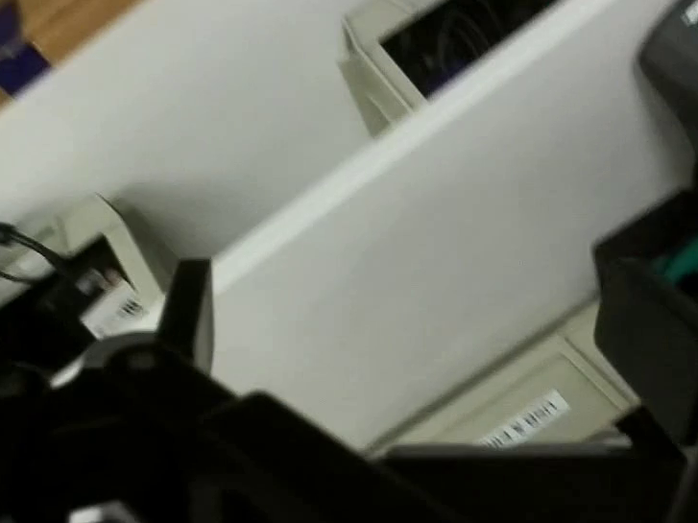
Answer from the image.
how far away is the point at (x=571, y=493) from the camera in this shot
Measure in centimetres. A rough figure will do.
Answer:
Seen from the camera, the point at (x=571, y=493) lies at a depth of 9 centimeters.
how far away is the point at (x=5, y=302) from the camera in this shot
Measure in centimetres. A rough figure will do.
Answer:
Seen from the camera, the point at (x=5, y=302) lies at a depth of 56 centimeters.
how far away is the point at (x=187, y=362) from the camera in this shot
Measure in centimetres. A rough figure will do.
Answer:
Seen from the camera, the point at (x=187, y=362) lies at a depth of 11 centimeters.
